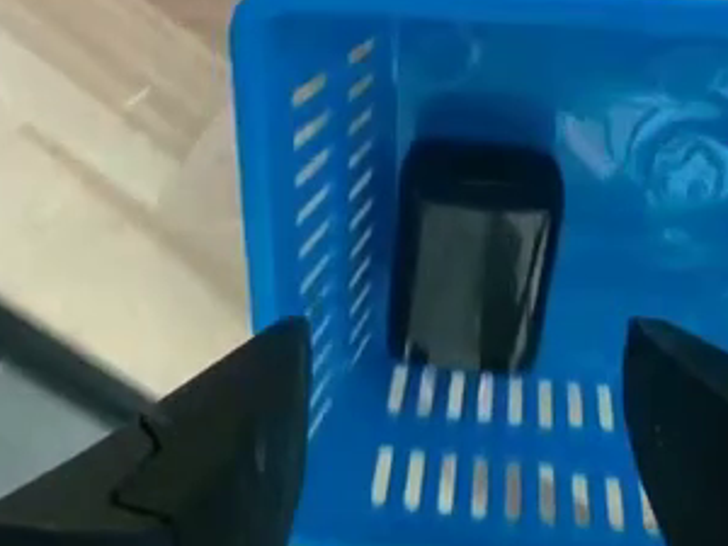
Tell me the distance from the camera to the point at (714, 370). 87 millimetres
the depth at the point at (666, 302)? 186 millimetres
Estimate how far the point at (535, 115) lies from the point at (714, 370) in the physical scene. 93 millimetres
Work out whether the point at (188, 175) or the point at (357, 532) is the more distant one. the point at (188, 175)
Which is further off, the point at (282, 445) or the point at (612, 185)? the point at (612, 185)
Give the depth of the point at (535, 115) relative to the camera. 168 millimetres
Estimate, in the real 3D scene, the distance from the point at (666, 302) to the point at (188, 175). 119 millimetres
